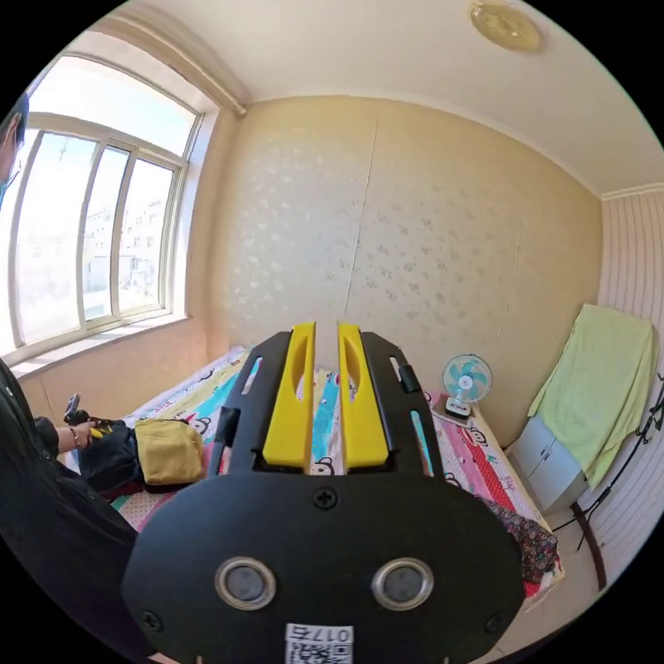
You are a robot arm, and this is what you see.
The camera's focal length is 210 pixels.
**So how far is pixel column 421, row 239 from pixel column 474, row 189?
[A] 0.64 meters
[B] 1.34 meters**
[A] 0.64 meters

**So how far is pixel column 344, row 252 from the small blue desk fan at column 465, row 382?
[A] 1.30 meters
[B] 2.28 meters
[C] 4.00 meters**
[A] 1.30 meters

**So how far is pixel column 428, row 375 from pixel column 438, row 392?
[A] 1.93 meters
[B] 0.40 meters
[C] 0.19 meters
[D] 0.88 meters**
[C] 0.19 meters

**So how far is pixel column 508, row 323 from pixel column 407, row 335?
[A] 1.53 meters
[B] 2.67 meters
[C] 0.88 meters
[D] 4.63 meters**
[C] 0.88 meters

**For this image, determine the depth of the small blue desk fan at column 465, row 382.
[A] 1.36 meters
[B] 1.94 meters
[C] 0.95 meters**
[A] 1.36 meters

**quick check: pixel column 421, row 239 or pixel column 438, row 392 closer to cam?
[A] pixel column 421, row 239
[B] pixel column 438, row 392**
[A] pixel column 421, row 239

